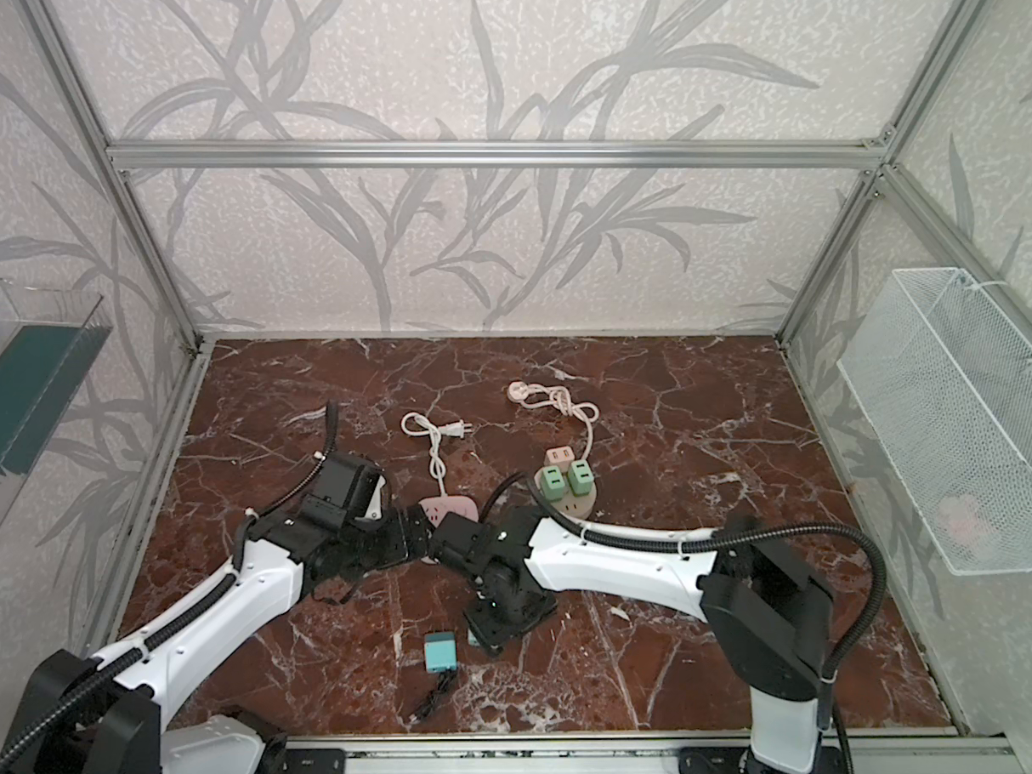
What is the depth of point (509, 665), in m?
0.84
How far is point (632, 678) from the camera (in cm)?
83.5
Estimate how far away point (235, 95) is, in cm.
91.5
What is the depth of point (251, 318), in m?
1.25
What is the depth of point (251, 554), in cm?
57.3
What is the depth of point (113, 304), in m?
1.03
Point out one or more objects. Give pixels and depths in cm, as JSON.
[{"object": "beige power strip cable", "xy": [528, 394], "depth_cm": 112.6}, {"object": "white wire mesh basket", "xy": [1017, 492], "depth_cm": 62.5}]
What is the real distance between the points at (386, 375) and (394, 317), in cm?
13.9
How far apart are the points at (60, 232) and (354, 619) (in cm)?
69.3
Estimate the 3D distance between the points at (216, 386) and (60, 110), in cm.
49.1
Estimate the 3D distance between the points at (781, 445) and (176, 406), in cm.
110.0
